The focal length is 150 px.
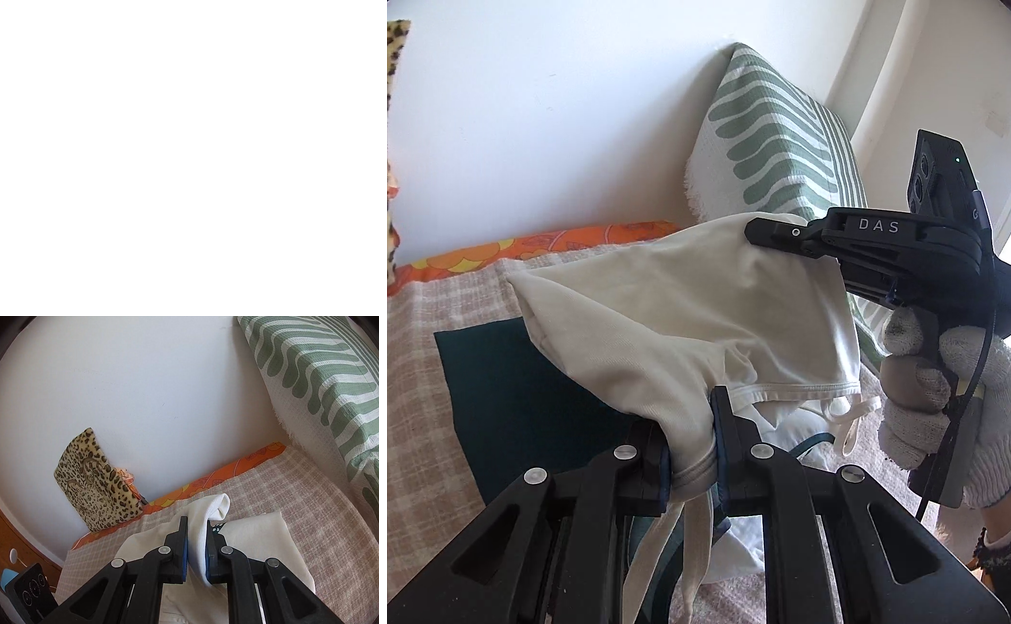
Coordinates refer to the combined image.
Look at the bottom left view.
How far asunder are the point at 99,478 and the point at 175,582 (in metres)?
0.485

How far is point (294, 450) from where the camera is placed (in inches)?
12.15

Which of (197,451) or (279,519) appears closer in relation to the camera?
(279,519)

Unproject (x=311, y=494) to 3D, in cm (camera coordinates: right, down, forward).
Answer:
(22.3, 4.1, 21.1)

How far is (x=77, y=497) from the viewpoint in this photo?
0.517 m

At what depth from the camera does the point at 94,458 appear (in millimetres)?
417

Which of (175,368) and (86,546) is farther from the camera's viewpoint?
(86,546)

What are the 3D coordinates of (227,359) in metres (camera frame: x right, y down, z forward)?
(0.100, -0.301, 0.329)

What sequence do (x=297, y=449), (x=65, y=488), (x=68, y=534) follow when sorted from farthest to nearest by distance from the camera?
(x=68, y=534)
(x=65, y=488)
(x=297, y=449)

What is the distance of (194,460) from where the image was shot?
49.1 centimetres

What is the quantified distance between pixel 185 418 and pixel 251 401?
199mm

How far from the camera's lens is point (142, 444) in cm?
46.7

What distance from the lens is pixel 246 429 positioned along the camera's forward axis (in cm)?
42.8

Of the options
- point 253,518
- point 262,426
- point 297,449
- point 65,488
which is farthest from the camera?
point 65,488

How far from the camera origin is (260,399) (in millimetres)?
378

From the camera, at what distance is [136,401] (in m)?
0.400

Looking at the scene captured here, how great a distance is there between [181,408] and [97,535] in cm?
60.5

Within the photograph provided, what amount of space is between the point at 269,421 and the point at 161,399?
1.059 feet

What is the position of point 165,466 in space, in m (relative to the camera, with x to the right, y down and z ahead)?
(-0.080, -0.013, 0.502)

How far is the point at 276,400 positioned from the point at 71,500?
33.01 inches

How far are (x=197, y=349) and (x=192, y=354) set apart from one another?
2.2 centimetres

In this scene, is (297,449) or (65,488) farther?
(65,488)

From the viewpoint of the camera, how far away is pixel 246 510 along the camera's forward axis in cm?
27.8
